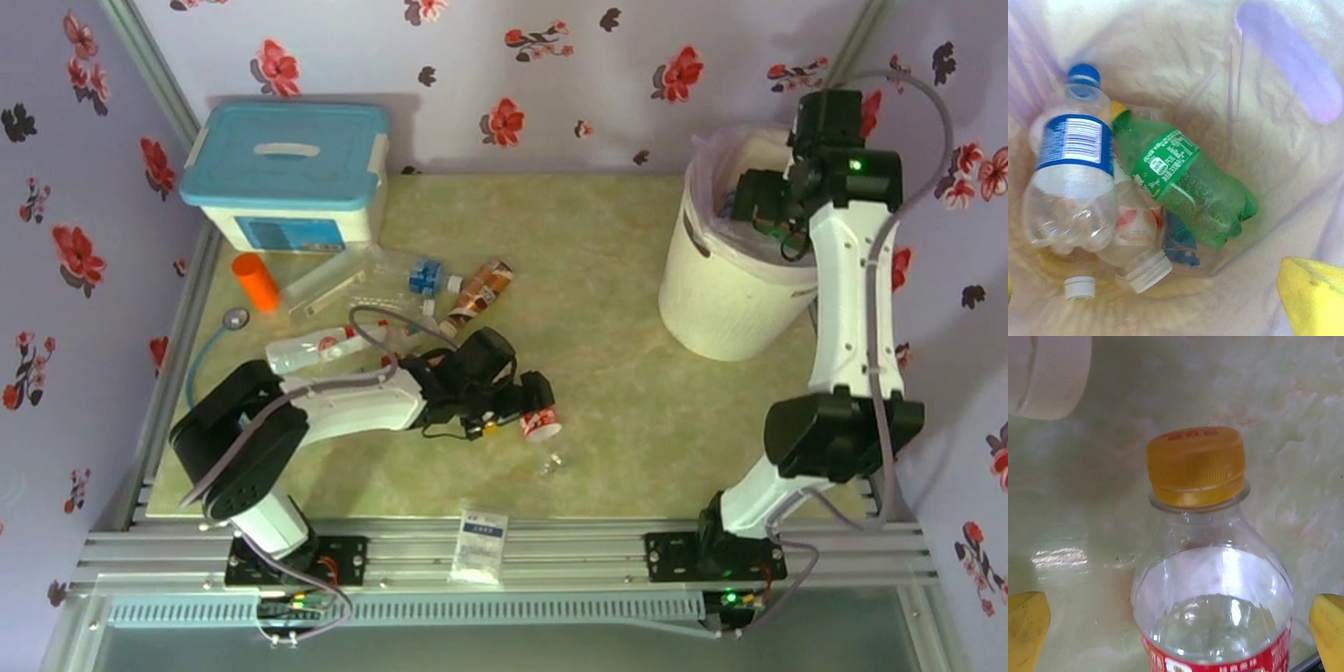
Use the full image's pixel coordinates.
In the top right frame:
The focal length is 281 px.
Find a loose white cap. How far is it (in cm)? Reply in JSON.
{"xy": [1080, 287], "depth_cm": 26.8}
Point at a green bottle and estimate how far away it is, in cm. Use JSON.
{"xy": [1190, 182], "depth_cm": 23.1}
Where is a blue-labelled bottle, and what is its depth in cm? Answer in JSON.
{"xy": [1073, 182], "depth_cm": 18.0}
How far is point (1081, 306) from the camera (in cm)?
27.0
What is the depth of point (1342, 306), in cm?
6.4
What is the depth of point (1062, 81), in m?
0.245
